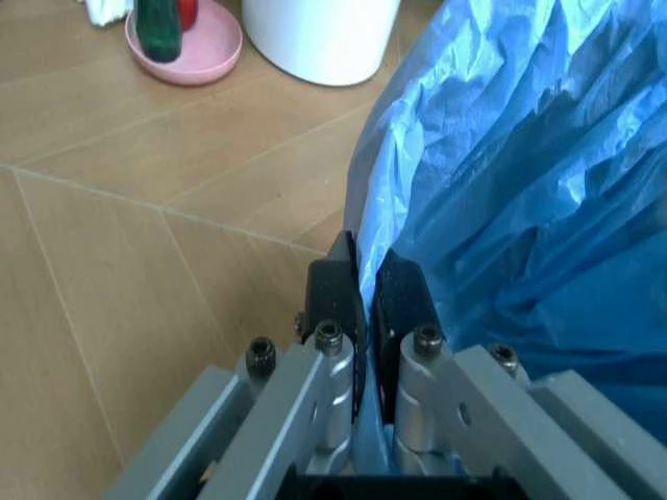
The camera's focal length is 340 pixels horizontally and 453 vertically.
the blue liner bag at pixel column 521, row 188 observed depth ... 201 millimetres
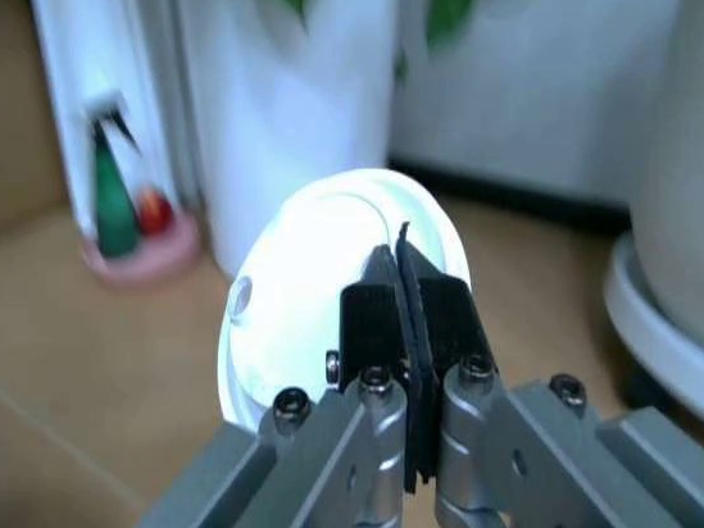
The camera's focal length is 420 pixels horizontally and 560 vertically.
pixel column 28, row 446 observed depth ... 517 millimetres
